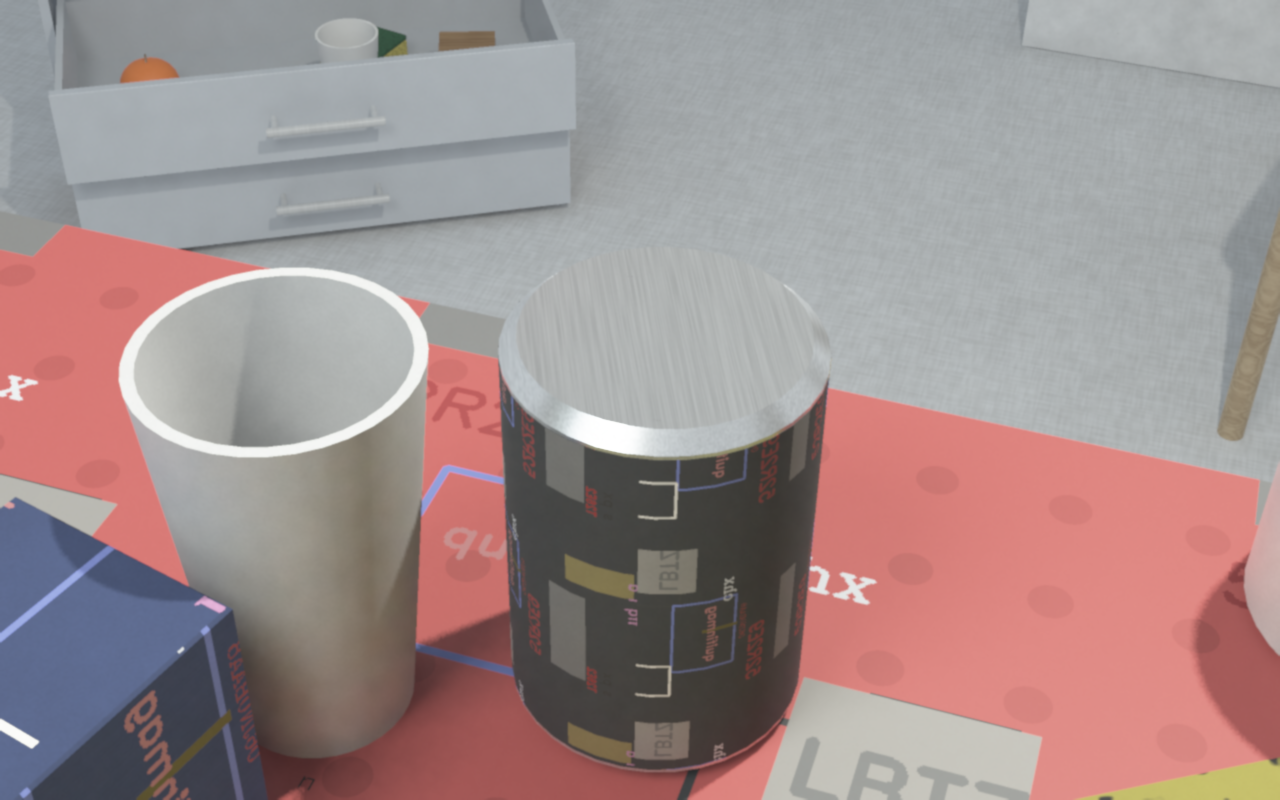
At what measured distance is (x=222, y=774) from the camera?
0.405 metres

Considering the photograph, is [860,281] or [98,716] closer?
[98,716]

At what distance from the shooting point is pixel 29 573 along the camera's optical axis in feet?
1.286

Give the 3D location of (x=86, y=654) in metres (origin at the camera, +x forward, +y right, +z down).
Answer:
(0.374, -0.113, 0.052)

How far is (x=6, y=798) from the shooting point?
0.346m

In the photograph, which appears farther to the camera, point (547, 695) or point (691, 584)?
point (547, 695)

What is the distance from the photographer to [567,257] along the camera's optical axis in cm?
219.2

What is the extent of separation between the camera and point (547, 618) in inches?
16.75

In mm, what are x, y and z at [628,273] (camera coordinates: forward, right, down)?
(422, -3, -29)

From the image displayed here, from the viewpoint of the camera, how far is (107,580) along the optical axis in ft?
1.282

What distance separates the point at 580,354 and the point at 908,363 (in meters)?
1.674

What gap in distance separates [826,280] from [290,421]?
5.739 feet

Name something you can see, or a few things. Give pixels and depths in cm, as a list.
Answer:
- cup (300, 507): 38.7 cm

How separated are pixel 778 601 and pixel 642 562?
1.62 inches

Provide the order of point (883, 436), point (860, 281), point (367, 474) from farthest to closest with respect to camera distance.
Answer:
point (860, 281) → point (883, 436) → point (367, 474)

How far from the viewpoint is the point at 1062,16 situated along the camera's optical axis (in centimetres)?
255.5

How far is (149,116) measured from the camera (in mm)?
2013

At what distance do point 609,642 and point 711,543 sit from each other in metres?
0.039
